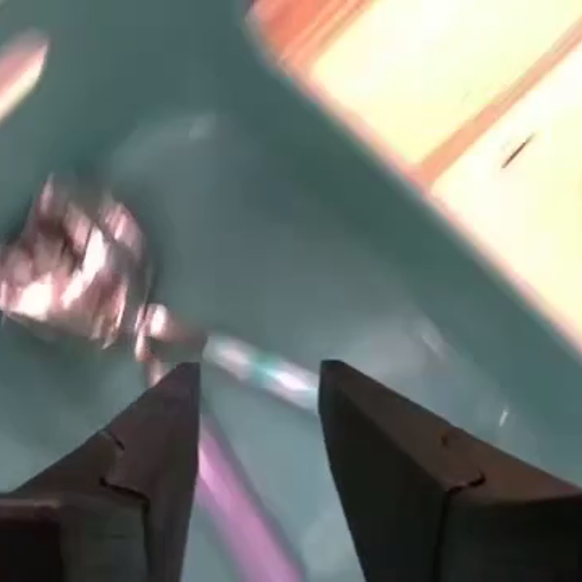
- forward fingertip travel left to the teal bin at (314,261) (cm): 7.8
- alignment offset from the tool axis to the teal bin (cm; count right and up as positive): (2.3, 0.5)
